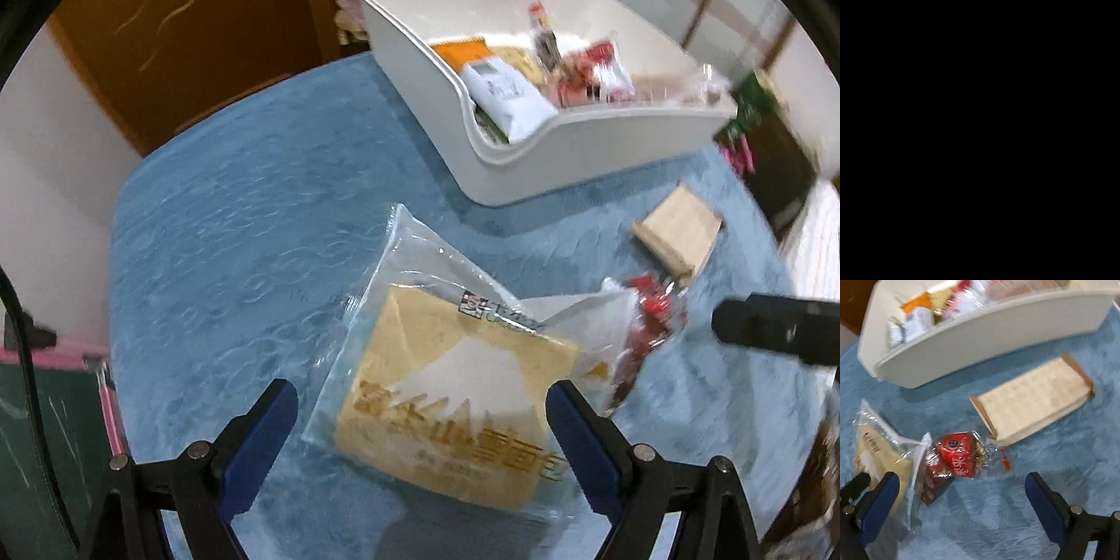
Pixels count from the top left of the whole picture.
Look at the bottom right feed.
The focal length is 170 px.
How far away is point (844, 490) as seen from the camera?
117 millimetres

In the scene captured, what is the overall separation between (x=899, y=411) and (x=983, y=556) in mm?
219

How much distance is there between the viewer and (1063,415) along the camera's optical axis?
5.98 inches

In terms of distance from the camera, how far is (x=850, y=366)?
0.30 m

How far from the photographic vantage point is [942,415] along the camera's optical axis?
0.20m

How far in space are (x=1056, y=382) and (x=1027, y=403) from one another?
40 mm

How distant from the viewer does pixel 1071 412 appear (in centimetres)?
16.4

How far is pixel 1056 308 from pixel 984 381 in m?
0.12

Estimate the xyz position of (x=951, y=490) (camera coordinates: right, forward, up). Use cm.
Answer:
(-3.1, 18.1, -7.9)

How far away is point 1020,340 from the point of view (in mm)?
175

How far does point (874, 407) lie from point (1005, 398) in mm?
212

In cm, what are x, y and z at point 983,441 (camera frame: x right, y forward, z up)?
(0.3, 18.1, -2.2)

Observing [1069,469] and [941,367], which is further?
[941,367]

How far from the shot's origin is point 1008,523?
0.16 meters

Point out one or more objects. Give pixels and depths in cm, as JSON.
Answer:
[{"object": "tan cardboard box", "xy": [1032, 403], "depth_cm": 15.4}, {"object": "red snack packet", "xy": [958, 462], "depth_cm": 15.9}, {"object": "white bin", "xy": [990, 344], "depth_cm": 17.3}]

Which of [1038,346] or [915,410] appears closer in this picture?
[1038,346]

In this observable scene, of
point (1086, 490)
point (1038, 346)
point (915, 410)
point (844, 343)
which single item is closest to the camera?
point (1086, 490)

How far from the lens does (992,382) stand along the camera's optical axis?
7.68 inches
